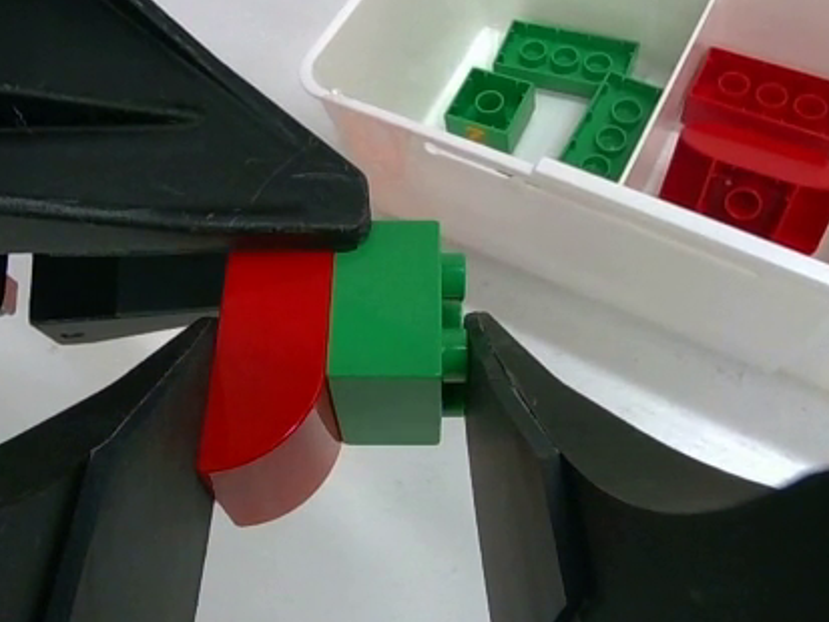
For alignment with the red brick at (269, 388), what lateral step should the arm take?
left by 0.012 m
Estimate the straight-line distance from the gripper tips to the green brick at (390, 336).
0.020 m
